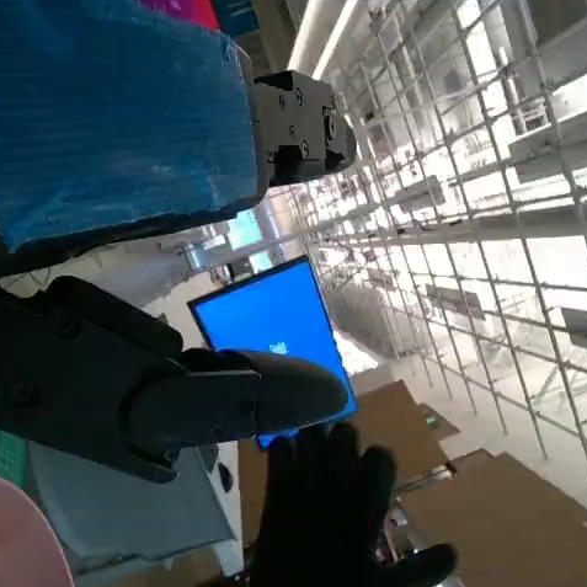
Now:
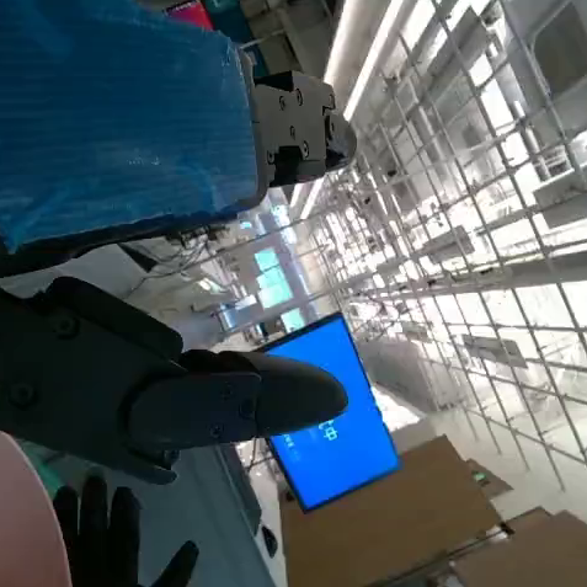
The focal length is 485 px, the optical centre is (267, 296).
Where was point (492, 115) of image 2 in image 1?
[476, 60]
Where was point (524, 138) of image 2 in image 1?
[505, 88]
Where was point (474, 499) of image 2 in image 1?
[424, 439]
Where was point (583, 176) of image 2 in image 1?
[559, 132]
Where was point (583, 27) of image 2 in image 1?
out of view
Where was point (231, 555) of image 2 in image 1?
[186, 491]
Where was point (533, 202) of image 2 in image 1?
[507, 155]
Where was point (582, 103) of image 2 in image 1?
[567, 55]
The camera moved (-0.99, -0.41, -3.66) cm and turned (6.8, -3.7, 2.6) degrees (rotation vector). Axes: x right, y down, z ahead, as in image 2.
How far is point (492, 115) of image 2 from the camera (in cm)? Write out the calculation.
Match in image 1: (476, 60)
Lens distortion: small
Corrected for the turn = (476, 60) rotated by (-6.8, 3.7, -2.6) degrees = (493, 112)
Parallax in y = 112 - 115 = -3 px, too small to triangulate
Depth ~ 358.0 cm
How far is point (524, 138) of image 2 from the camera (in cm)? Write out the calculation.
Match in image 1: (505, 88)
Lens distortion: small
Corrected for the turn = (505, 88) rotated by (-6.8, 3.7, -2.6) degrees = (525, 137)
Parallax in x = 525 - 524 = 1 px, too small to triangulate
Depth ~ 331.9 cm
